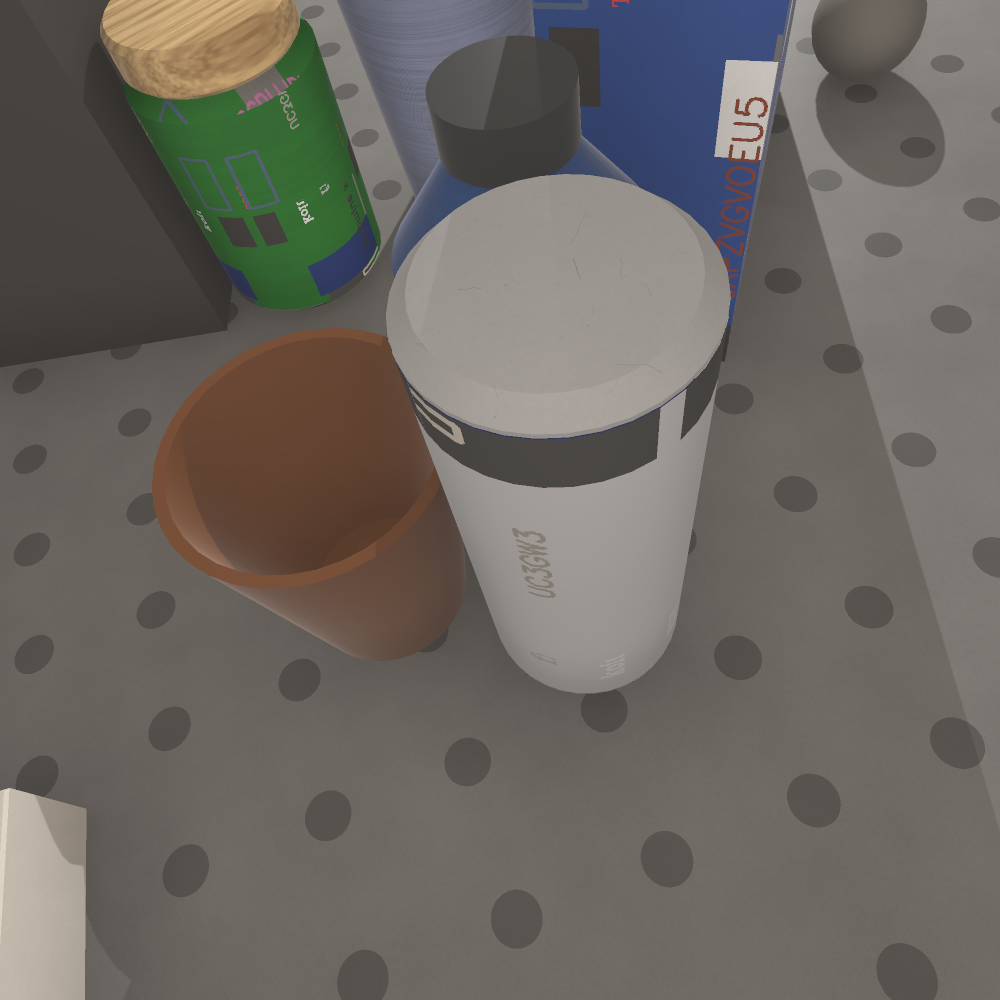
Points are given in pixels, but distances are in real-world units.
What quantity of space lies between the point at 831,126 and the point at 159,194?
10.41 inches

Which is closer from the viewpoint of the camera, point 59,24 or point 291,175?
point 59,24

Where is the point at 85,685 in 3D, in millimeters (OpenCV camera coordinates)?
(-128, 57, 242)

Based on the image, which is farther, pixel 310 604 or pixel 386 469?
pixel 386 469

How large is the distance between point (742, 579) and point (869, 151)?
0.20 m

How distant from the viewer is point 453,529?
19.5 centimetres

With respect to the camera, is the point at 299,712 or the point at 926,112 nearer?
the point at 299,712

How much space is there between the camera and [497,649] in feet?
0.76

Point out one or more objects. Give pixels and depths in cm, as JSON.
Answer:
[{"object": "can", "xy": [567, 409], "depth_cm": 10.7}, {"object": "jar", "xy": [250, 141], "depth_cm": 24.2}]

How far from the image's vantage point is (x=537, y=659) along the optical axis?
20.0 cm

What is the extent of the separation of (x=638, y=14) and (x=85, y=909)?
0.26 meters

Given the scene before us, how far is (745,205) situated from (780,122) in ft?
0.48

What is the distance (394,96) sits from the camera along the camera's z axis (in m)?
0.27

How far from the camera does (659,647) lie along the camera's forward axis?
0.683ft

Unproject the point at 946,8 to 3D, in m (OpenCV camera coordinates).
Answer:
(0.201, -0.221, 0.353)

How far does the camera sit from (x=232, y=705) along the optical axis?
0.23 m

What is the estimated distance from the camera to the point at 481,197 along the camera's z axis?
0.13 metres

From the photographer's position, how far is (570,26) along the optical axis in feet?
0.61
